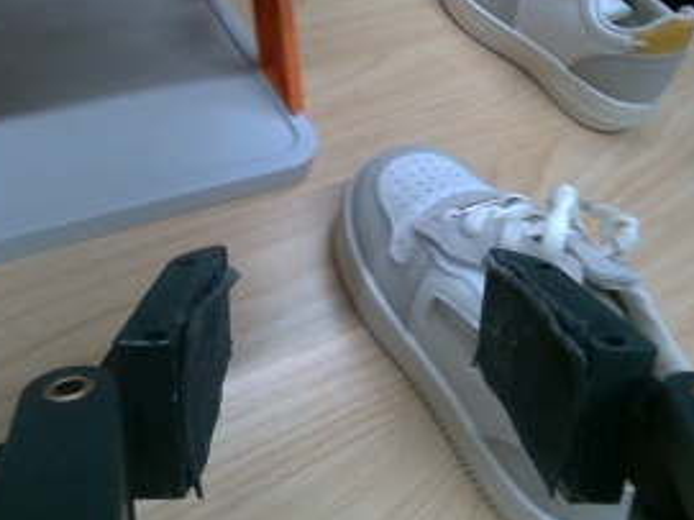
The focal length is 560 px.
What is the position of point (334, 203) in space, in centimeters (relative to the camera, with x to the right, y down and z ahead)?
(-0.7, -2.6, 25.6)

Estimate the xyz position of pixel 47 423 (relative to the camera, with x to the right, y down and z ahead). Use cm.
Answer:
(-3.3, 1.8, 5.9)

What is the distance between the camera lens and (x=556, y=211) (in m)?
0.17

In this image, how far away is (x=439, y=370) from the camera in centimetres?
19.2

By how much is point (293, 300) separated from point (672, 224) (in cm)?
21.6

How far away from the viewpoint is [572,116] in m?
0.34

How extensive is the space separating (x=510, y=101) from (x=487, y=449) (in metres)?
0.22

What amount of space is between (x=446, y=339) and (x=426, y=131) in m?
0.15

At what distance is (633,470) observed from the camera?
74 millimetres

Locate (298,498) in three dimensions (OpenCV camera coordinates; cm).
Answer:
(-1.6, 7.8, 18.1)

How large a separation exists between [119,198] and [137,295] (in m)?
0.04

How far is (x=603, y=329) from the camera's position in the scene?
0.08 m

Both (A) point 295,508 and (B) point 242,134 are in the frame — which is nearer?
(A) point 295,508

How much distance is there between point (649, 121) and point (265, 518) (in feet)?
1.08

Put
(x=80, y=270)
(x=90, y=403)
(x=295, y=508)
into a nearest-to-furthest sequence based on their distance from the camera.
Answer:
(x=90, y=403), (x=295, y=508), (x=80, y=270)

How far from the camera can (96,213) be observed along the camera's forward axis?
20.8cm

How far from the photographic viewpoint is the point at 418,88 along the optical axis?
32.0 centimetres

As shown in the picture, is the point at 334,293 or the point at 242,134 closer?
the point at 334,293

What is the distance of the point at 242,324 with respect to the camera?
0.21 meters

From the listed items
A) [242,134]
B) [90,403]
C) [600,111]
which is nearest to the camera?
[90,403]

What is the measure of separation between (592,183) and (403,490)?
0.670 ft

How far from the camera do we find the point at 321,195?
0.841 ft

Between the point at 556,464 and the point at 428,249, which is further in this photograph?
the point at 428,249
